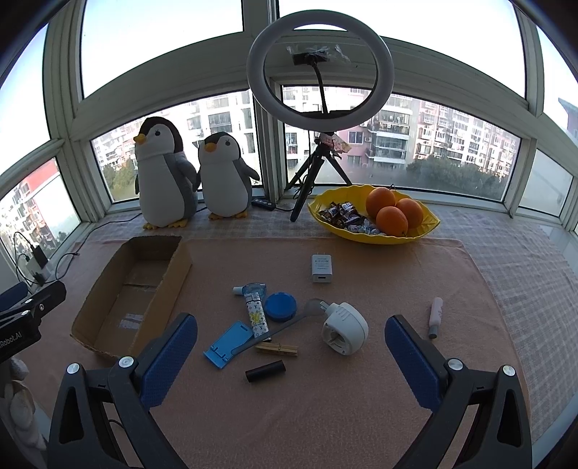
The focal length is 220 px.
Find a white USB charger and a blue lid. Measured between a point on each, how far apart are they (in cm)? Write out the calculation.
White USB charger: pixel (322, 271), depth ≈ 37.1 cm
Blue lid: pixel (280, 306), depth ≈ 33.1 cm
Difference in the image plane ≈ 8.5 cm
Depth difference = 37.1 - 33.1 = 4.0 cm
Straight-line distance = sqrt(difference in the image plane^2 + depth difference^2) = sqrt(8.5^2 + 4.0^2) = 9.4 cm
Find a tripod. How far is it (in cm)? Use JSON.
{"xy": [314, 163], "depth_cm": 46.6}
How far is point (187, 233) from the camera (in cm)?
51.2
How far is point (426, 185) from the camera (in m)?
0.587
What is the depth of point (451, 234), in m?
0.464
